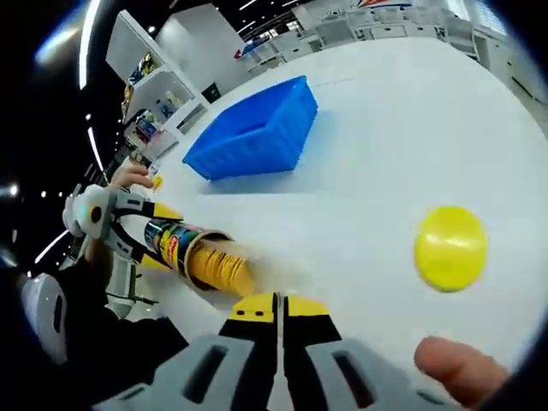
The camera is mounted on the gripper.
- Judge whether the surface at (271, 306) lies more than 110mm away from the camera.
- No.
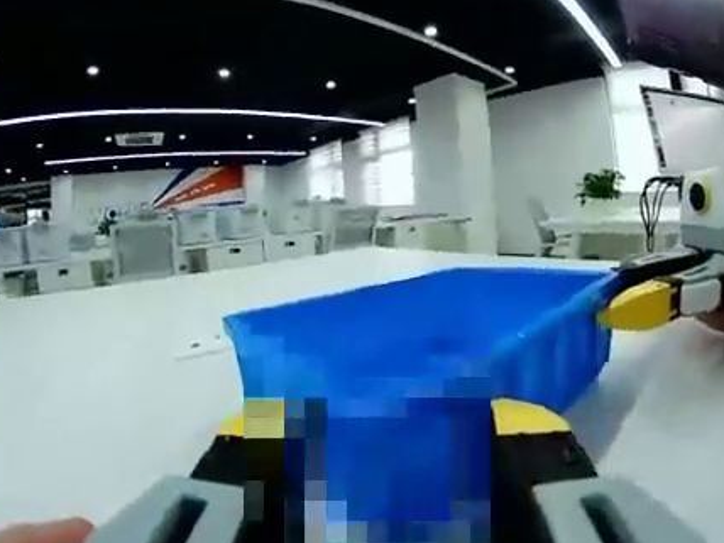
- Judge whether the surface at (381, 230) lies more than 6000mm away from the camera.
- No.
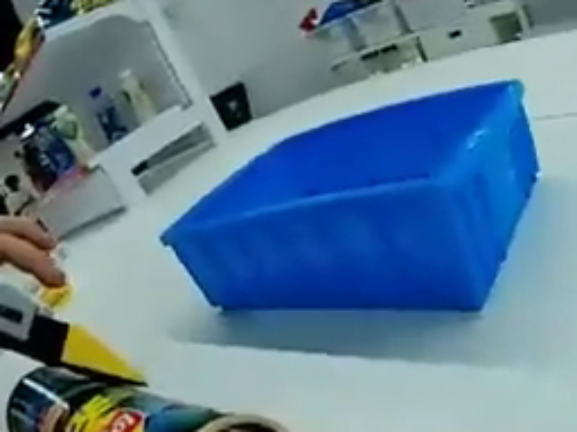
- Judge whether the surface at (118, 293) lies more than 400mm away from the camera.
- Yes.
